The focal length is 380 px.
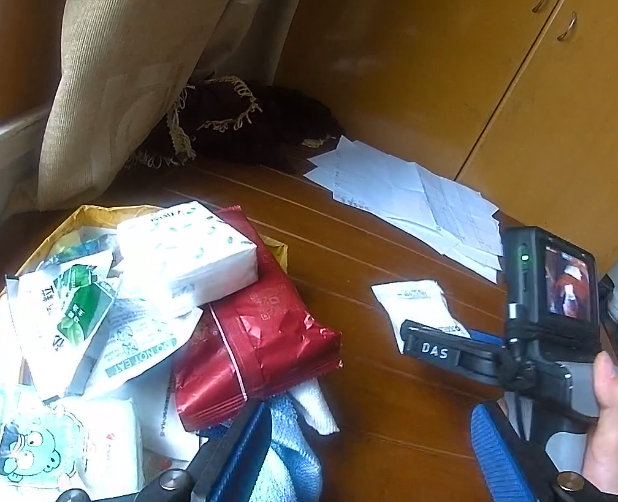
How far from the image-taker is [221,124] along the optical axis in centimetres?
47.0

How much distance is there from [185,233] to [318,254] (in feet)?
0.673

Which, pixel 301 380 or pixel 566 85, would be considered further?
pixel 566 85

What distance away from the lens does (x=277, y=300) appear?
0.604 feet

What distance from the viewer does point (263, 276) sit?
196mm

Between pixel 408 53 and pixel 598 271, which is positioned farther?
pixel 598 271

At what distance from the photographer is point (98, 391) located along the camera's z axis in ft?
0.430

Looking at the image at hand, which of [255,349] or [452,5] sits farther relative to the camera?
[452,5]

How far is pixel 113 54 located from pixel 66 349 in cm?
23.0

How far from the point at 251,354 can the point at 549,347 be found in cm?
16.0

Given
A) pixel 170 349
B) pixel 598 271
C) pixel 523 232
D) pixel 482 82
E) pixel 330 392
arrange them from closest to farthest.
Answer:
pixel 170 349 → pixel 523 232 → pixel 330 392 → pixel 482 82 → pixel 598 271

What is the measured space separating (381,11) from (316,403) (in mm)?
622

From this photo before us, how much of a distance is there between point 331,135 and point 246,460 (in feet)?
2.018

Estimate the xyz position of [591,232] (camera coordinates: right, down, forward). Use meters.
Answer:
(0.592, -0.061, 0.638)

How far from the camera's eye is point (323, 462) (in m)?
0.207

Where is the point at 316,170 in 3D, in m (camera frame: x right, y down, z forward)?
(0.009, -0.116, 0.533)

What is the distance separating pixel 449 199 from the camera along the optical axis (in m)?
0.604

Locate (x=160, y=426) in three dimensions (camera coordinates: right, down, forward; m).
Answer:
(-0.068, 0.074, 0.144)

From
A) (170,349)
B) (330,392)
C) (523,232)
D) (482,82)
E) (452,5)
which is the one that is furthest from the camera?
(482,82)

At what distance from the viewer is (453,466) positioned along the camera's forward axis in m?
0.225

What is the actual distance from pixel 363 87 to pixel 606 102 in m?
0.454

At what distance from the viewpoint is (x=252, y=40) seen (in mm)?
588

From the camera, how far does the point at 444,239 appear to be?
0.489 m
